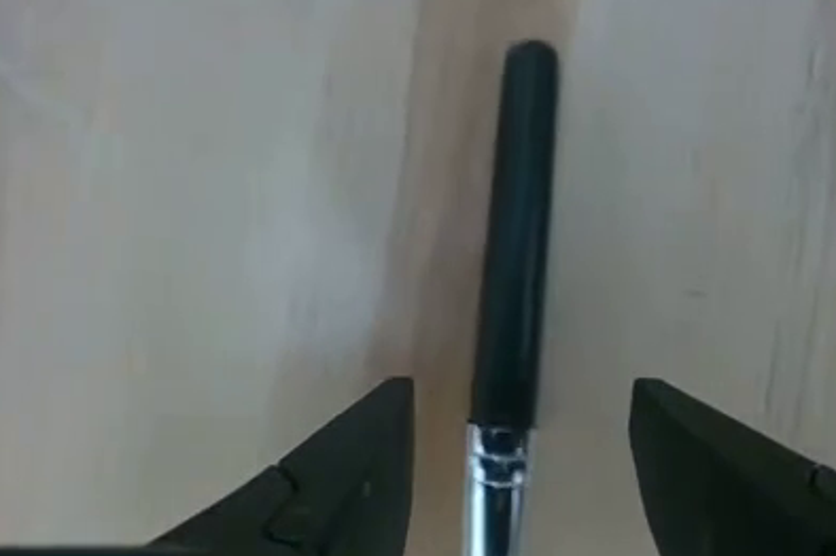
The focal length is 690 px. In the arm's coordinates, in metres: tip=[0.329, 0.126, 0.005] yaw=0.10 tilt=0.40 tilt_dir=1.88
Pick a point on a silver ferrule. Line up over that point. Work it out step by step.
Silver ferrule: at (495, 467)
Where the gripper would land: (528, 404)
Offset right in the image: about -0.006 m
Offset up in the image: about -0.011 m
Image right, in the arm's axes = (cos(yaw), sin(yaw)) = (cos(0.10), sin(0.10)) = (0.995, 0.100)
Image up, in the arm's axes = (-sin(yaw), cos(yaw)) = (-0.100, 0.995)
Move = offset right * image right + offset up * image up = -0.006 * (0.995, 0.100) + (-0.011) * (-0.100, 0.995) = (-0.005, -0.012) m
New position = tip + move = (0.329, 0.126) + (-0.005, -0.012) = (0.324, 0.114) m
Distance to move = sqrt((-0.005)^2 + (-0.012)^2) = 0.013 m
Lined up already (within 0.02 m)? 0.013 < 0.02, so yes
